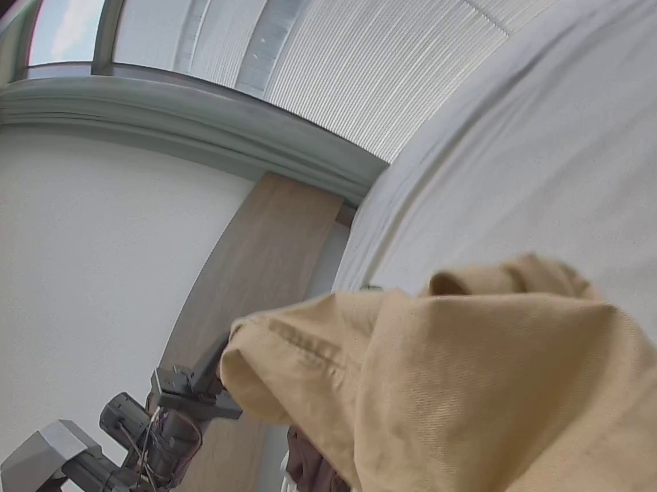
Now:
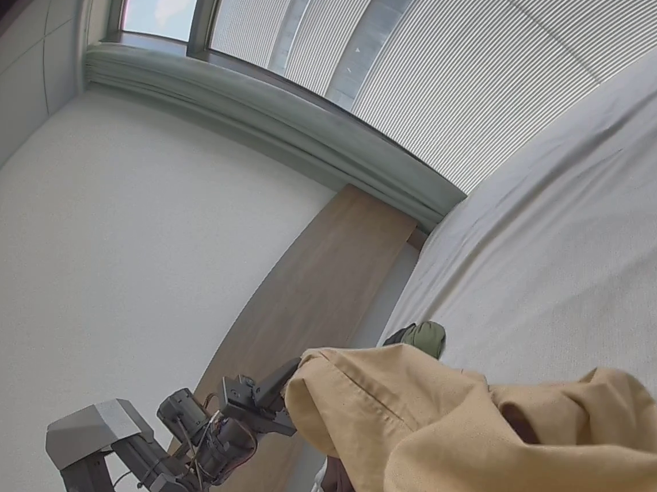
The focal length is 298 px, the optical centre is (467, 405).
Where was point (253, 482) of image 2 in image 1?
[222, 491]
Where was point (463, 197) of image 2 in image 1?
[387, 166]
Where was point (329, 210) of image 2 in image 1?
[252, 201]
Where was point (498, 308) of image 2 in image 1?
[432, 252]
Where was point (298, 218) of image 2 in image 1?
[221, 214]
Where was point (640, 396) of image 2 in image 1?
[576, 280]
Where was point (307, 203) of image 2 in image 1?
[228, 197]
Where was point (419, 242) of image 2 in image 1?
[348, 218]
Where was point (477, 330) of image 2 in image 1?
[415, 278]
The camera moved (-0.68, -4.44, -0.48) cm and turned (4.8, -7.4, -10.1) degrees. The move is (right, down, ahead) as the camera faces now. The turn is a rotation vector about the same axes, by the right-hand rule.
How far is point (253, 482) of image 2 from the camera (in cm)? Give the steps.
In image 1: (222, 491)
Lens distortion: too large to triangulate
Estimated depth ~ 77.1 cm
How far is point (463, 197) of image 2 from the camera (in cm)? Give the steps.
In image 1: (387, 166)
Lens distortion: too large to triangulate
Estimated depth ~ 114.4 cm
